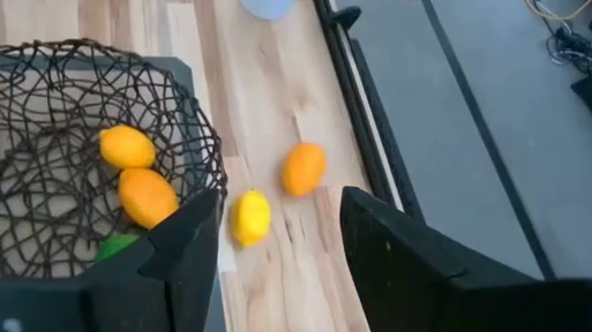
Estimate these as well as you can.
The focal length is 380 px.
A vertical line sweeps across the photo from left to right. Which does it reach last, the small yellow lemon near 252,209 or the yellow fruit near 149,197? the small yellow lemon
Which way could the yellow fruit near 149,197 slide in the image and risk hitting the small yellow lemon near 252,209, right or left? right
